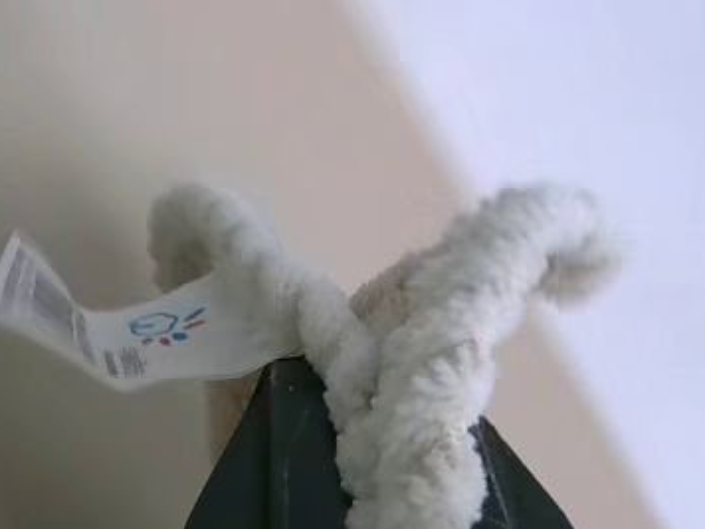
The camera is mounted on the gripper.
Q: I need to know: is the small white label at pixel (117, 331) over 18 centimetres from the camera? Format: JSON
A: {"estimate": false}
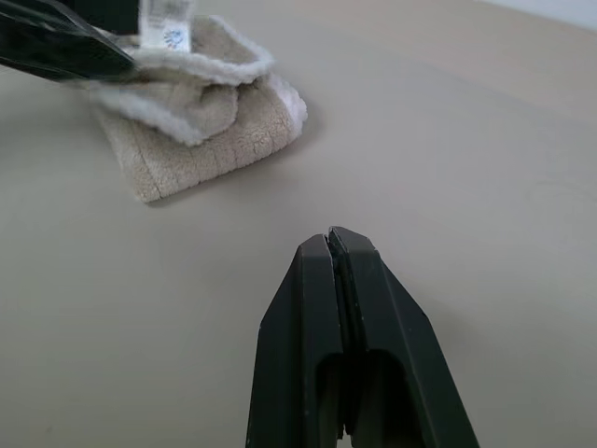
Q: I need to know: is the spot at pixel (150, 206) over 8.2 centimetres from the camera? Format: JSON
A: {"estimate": true}
